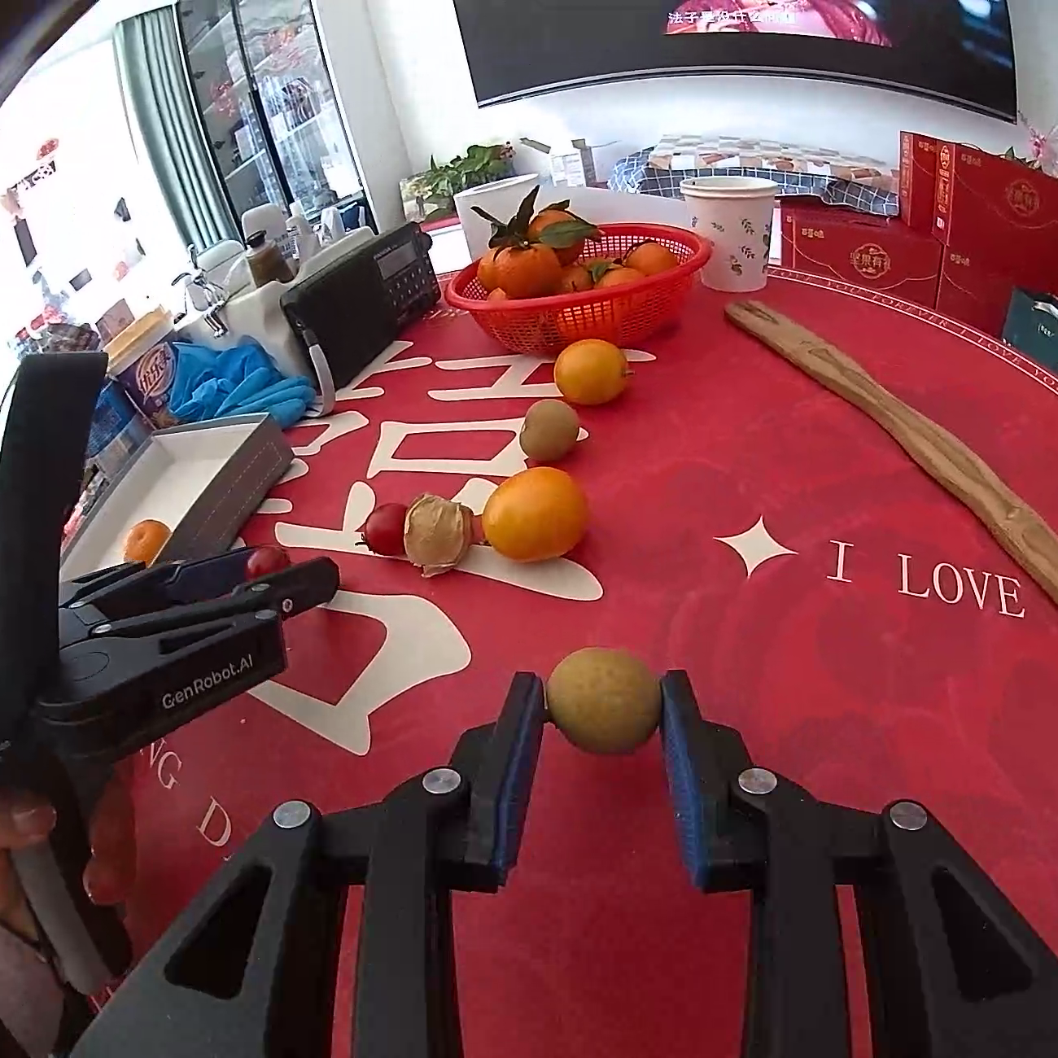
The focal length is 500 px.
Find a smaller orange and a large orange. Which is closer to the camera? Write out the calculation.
Smaller orange: pixel (593, 373), depth ≈ 22.5 cm
Large orange: pixel (535, 516), depth ≈ 16.6 cm
Compare the depths: 16.6 < 22.5
Answer: large orange
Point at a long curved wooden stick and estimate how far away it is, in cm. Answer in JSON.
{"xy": [1023, 534], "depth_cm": 14.6}
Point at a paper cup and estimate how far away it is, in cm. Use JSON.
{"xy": [728, 207], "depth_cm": 27.2}
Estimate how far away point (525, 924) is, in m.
0.11
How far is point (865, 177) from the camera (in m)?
0.96
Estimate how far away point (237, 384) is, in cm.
30.8
